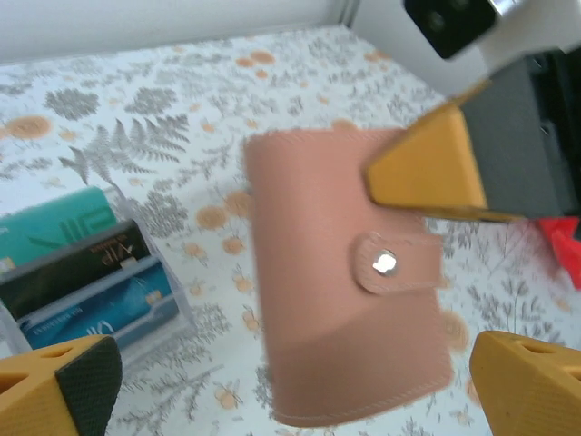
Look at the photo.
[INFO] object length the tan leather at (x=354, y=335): 0.103 metres
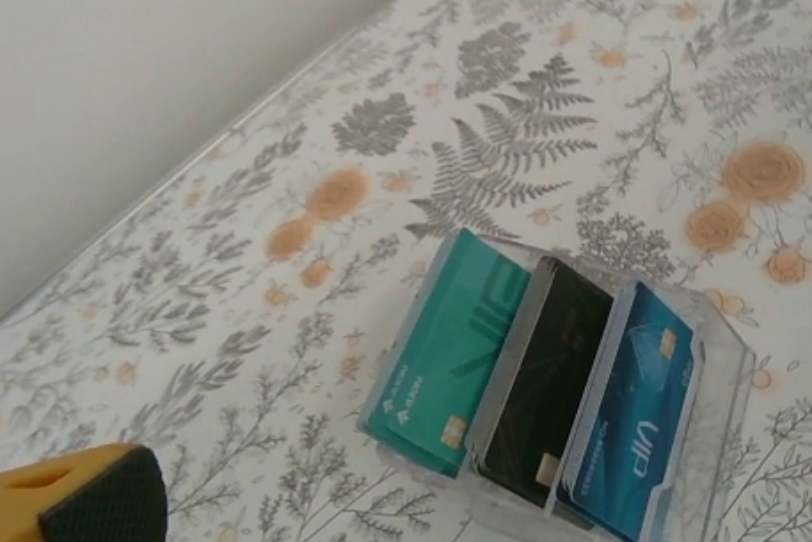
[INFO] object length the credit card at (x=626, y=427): 0.091 metres
